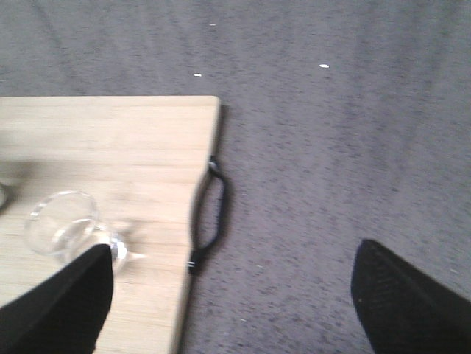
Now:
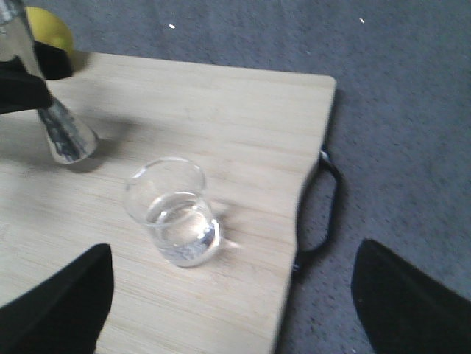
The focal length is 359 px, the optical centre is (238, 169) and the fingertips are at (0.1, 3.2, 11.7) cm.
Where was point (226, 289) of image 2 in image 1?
[133, 294]
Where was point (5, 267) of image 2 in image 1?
out of view
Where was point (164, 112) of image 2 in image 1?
[66, 146]
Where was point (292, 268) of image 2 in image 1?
[188, 264]
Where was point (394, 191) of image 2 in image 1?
[270, 185]
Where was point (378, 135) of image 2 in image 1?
[257, 140]
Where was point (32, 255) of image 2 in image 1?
out of view
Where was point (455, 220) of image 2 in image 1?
[316, 201]
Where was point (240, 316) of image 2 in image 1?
[146, 314]
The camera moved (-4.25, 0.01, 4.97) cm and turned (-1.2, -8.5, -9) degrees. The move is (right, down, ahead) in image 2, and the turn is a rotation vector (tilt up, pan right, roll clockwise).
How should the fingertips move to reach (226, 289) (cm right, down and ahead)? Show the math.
Match in image 1: (133, 294)
Lens distortion: small
With the camera's turn undone = (133, 294) rotated by (1.2, 8.5, 9) degrees = (172, 268)
Parallax in x = 172 − 226 = -54 px
Pixels from centre = 172 − 238 = -66 px
Depth = (focal length × move right − pixels from centre × move ahead) ÷ parallax = (359 × (-4.25) − (-66) × 4.97) ÷ (-54) = (-1525.75 − (-328.02)) ÷ (-54) = -1197.73 ÷ (-54) = 22.2 cm
Right of the camera = (x − centre x) × depth ÷ focal length = (226 − 238) × 22.2 ÷ 359 = -0.7 cm
Down from the camera = (y − centre y) × depth ÷ focal length = (289 − 169) × 22.2 ÷ 359 = 7.4 cm
Offset = (right, down, depth) − fingertips = (-0.7, 7.4, 22.2) − (0.1, 3.2, 11.7) = (-0.8, 4.2, 10.5) cm
Would the fingertips close on that exact spot? no
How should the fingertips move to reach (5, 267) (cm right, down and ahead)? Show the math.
Match in image 1: out of view, so can't triangulate
Estimated depth ≈ 25.9 cm
Right of the camera ≈ -16.6 cm
Down from the camera ≈ 7.0 cm
Offset = (right, down, depth) − fingertips = (-16.6, 7.0, 25.9) − (0.1, 3.2, 11.7) = (-16.7, 3.8, 14.2) cm
Would the fingertips close on that exact spot? no
